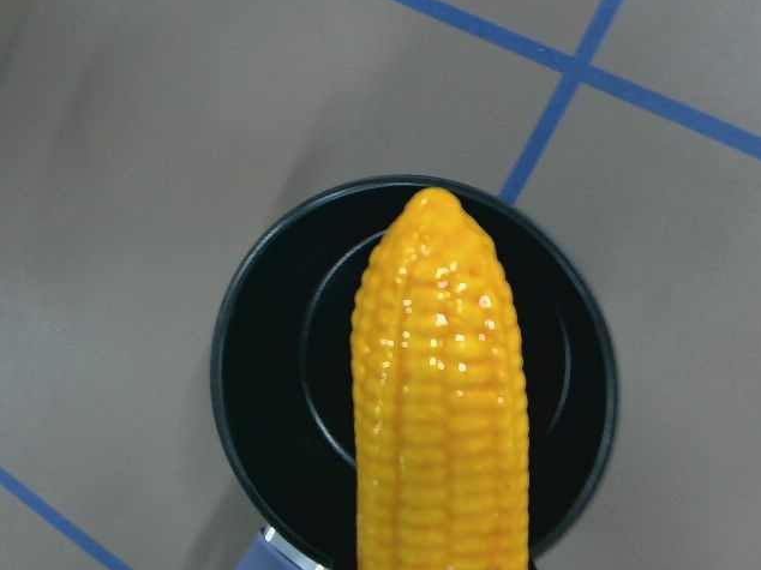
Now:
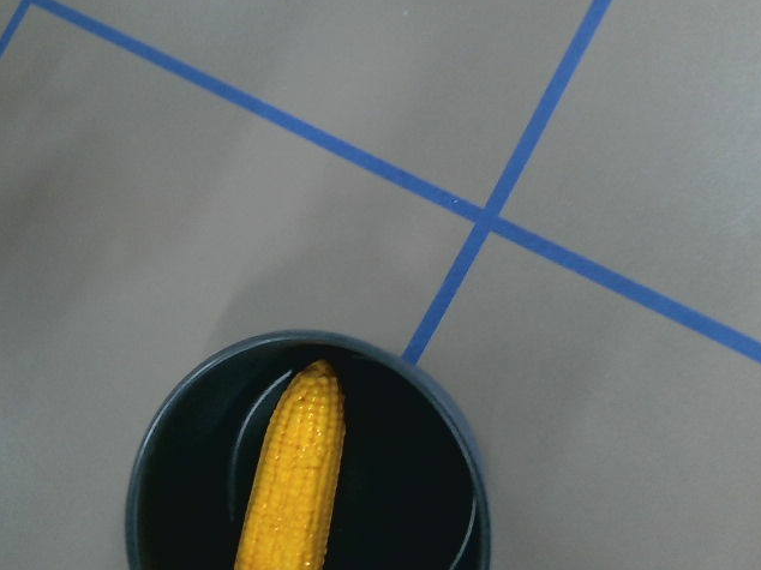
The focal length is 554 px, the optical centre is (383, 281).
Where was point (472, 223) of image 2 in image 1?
[560, 74]
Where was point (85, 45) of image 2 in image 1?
out of view
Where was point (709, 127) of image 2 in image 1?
out of view
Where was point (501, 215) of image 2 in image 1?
[592, 63]
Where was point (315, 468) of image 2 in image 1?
moved
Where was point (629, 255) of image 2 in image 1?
[738, 101]
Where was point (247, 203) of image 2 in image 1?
[305, 63]
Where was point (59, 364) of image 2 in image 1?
[111, 246]
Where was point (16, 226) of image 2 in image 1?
[52, 101]
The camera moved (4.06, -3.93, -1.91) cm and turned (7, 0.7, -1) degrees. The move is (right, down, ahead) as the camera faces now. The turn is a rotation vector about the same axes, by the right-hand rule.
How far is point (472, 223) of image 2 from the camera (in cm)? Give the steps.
In image 1: (560, 74)
Lens distortion: small
With the camera's turn undone = (560, 74) rotated by (-7, -0.7, 1) degrees = (549, 152)
Parallax in x = 549 - 472 = 77 px
Pixels from centre = 549 - 383 = 166 px
Depth = (focal length * move right - pixels from centre * move ahead) / parallax = (554 * 4.06 - 166 * (-1.91)) / 77 = (2249.24 - (-317.06)) / 77 = 2566.3 / 77 = 33.3 cm
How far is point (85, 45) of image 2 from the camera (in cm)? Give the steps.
In image 1: out of view, so can't triangulate
Estimated depth ≈ 41.5 cm
